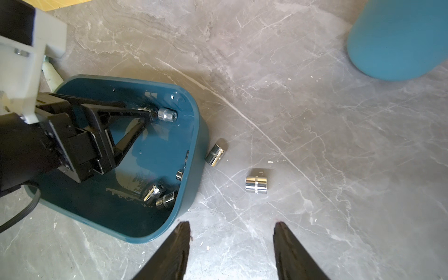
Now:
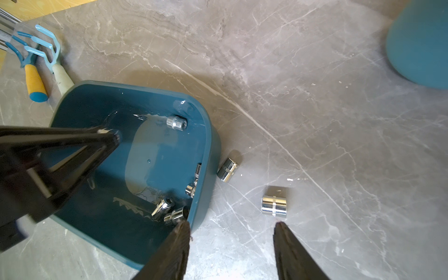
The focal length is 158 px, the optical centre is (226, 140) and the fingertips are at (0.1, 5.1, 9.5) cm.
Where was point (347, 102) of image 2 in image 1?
[317, 93]
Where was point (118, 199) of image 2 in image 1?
[111, 189]
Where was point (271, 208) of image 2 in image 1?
[253, 186]
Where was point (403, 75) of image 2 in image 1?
[361, 70]
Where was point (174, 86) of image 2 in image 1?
[164, 82]
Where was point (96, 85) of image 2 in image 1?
[89, 79]
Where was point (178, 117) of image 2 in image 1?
[169, 110]
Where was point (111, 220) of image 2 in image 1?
[106, 207]
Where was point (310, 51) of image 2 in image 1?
[287, 50]
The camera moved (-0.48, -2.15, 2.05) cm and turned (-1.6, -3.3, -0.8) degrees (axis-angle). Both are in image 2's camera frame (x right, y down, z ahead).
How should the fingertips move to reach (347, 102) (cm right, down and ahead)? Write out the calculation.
In image 1: (317, 93)
Lens distortion: small
Without the rotation = (317, 93) rotated by (1.6, 3.3, 0.8) degrees = (331, 88)
Parallax in x = 331 - 347 = -16 px
Pixels from centre = 331 - 226 = 105 px
Depth = (focal length * move right - pixels from centre * move ahead) / parallax = (158 * (-0.48) - 105 * 2.05) / (-16) = (-75.84 - 215.25) / (-16) = -291.09 / (-16) = 18.2 cm
Right of the camera: about 13.8 cm
Down from the camera: about -4.1 cm
From the fingertips = (right, down, depth) - fingertips = (13.8, -4.1, 18.2) - (0.1, 5.1, 9.5) = (13.7, -9.2, 8.7) cm
Between the fingers? no
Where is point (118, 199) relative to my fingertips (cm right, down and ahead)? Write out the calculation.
In image 1: (111, 189)
Lens distortion: small
Without the rotation = (111, 189) rotated by (1.6, 3.3, 0.8) degrees = (125, 181)
Parallax in y = 181 - 199 = -18 px
Pixels from centre = 181 - 140 = 41 px
Depth = (focal length * move down - pixels from centre * move ahead) / parallax = (158 * (-2.15) - 41 * 2.05) / (-18) = (-339.7 - 84.05) / (-18) = -423.75 / (-18) = 23.5 cm
Right of the camera: about -16.1 cm
Down from the camera: about 8.2 cm
From the fingertips = (right, down, depth) - fingertips = (-16.1, 8.2, 23.5) - (0.1, 5.1, 9.5) = (-16.2, 3.1, 14.0) cm
Between the fingers? no
